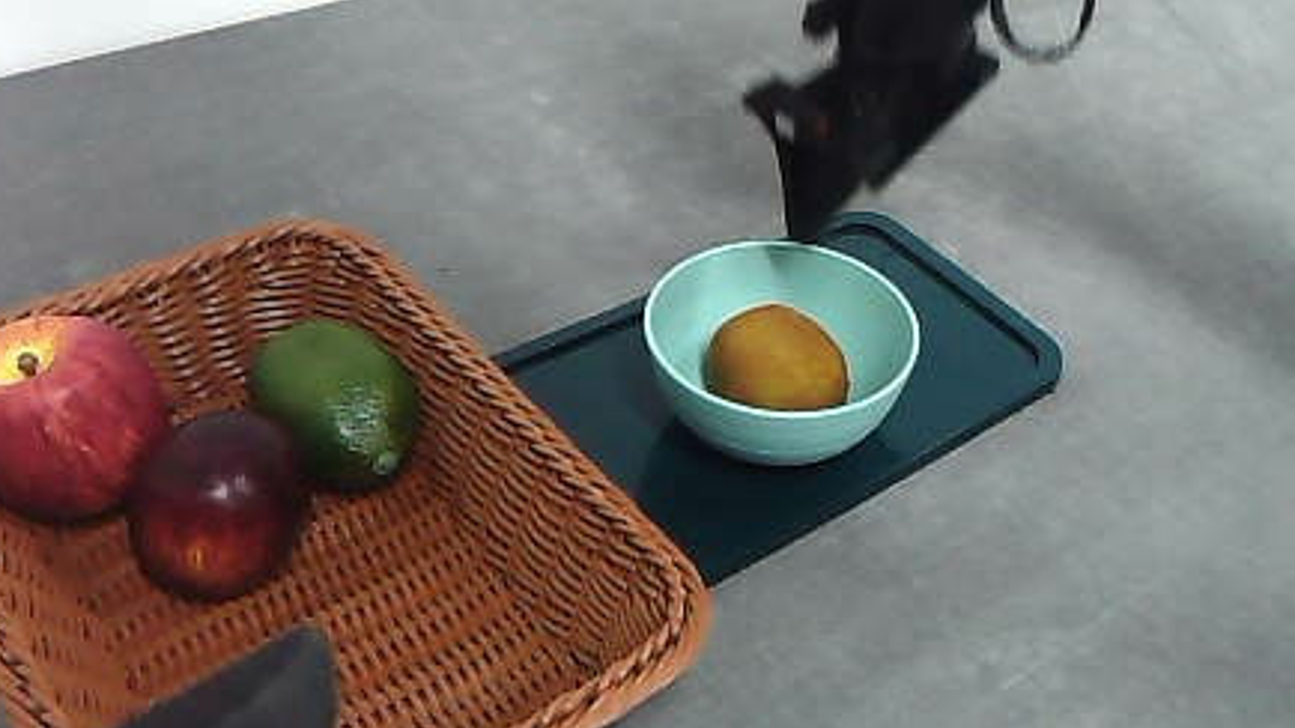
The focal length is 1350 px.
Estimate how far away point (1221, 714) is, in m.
0.527
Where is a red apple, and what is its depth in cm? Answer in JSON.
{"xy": [58, 416], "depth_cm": 48.5}
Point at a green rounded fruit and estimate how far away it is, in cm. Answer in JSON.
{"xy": [338, 404], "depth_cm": 52.1}
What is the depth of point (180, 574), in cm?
48.3
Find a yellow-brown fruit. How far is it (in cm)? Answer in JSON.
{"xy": [780, 359], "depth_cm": 58.8}
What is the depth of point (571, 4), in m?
0.915
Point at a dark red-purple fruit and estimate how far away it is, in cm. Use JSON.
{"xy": [213, 508], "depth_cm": 47.5}
